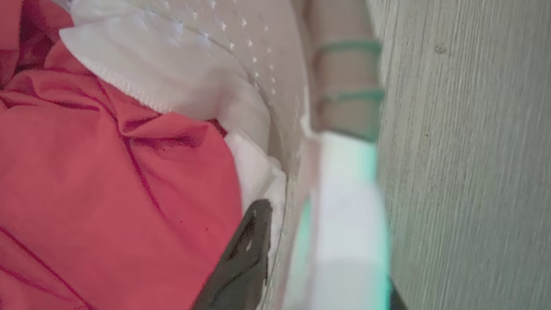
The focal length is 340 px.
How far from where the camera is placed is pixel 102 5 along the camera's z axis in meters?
0.17

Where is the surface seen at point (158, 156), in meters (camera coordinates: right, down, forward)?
(-0.055, 0.000, 0.166)

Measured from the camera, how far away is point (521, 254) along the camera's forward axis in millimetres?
197

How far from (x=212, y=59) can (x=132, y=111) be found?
0.152ft

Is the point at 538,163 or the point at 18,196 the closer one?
the point at 18,196

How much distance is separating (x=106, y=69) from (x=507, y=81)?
225 millimetres

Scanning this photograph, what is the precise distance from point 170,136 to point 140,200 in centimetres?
3.3

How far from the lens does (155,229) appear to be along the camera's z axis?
0.16 metres

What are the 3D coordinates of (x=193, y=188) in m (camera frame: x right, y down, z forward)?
(-0.038, 0.015, 0.160)

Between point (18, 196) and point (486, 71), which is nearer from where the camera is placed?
point (18, 196)

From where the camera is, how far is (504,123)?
201 mm

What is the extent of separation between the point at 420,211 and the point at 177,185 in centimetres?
14.5

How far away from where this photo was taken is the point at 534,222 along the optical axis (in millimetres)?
197

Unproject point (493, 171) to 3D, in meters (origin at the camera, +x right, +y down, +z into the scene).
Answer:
(0.134, 0.010, 0.202)

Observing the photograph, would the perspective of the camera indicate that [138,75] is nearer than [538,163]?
Yes

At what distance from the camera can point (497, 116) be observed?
20.2 cm

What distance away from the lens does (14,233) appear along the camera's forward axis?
6.33 inches

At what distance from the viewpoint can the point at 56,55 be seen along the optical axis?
172 millimetres

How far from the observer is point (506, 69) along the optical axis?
20.2cm

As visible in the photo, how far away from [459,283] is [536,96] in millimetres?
124

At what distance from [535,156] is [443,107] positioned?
0.06 m
